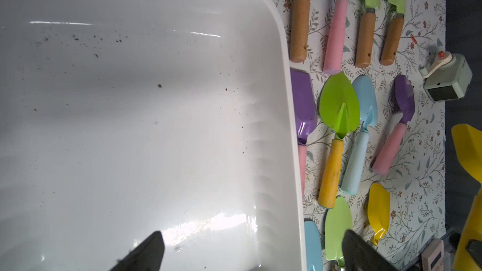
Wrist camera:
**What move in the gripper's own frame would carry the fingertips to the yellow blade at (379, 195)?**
Right: 24.7 cm, down: 16.3 cm, forward: 20.1 cm.

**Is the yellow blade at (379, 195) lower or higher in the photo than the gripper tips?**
Higher.

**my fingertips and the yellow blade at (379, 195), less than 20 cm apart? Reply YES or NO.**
NO.

